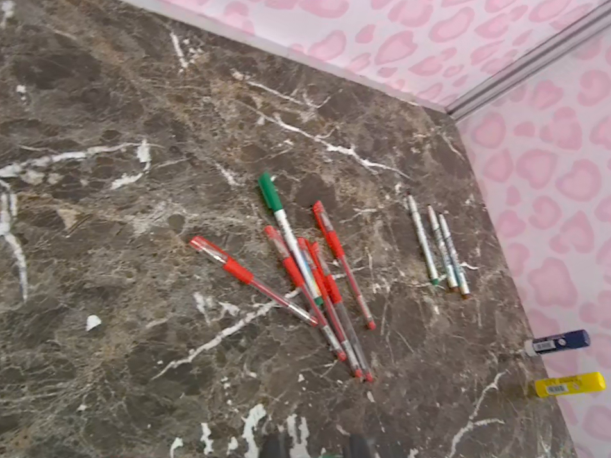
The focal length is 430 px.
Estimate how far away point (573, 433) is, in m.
0.79
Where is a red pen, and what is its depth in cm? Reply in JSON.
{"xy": [317, 208], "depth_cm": 49.6}
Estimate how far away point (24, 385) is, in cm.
26.4
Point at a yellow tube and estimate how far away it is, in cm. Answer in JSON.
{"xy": [548, 387], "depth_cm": 69.9}
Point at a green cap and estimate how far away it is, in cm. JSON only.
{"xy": [266, 179], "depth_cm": 45.4}
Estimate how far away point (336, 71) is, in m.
0.67
